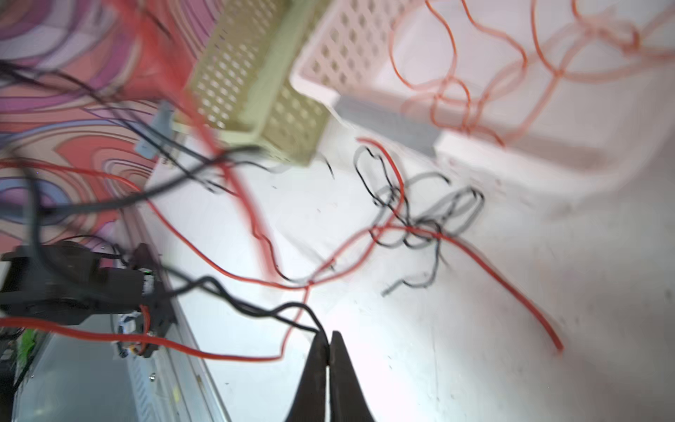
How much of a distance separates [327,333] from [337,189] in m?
0.129

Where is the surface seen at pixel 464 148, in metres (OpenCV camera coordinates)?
(0.066, -0.027, 0.111)

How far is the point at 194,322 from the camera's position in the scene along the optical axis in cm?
31.0

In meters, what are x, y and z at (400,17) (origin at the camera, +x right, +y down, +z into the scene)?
(0.078, -0.184, 0.241)

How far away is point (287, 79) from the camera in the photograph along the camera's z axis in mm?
217

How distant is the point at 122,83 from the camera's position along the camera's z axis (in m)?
0.505

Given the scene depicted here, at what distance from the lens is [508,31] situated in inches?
7.64

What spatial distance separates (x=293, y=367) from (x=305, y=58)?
25.6cm

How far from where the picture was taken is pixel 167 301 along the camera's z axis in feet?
1.144

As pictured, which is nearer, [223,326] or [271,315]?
[271,315]

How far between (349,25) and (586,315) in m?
0.255

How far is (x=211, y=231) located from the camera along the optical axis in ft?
1.141

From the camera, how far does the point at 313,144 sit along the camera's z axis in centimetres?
27.4

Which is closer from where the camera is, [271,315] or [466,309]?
[466,309]

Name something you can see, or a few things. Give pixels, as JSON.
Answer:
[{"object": "black cable", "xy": [255, 310]}]

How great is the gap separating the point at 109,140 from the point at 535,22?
728 millimetres

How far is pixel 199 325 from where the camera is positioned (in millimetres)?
303

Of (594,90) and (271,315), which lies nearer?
(594,90)
